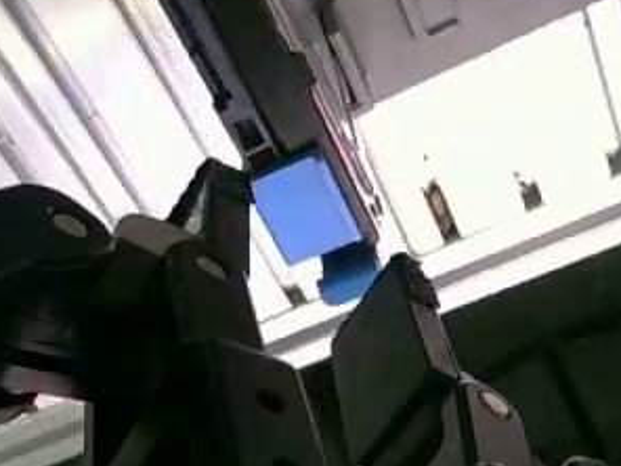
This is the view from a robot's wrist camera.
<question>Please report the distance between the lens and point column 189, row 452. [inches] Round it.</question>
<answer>3 in</answer>
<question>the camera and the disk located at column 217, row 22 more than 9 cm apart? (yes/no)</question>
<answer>yes</answer>
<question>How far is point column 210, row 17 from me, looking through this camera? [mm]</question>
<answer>183 mm</answer>
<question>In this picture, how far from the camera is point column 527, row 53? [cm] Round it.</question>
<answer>36 cm</answer>
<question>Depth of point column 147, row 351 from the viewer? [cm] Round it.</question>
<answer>11 cm</answer>
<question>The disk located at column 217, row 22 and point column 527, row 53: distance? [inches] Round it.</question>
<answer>8 in</answer>
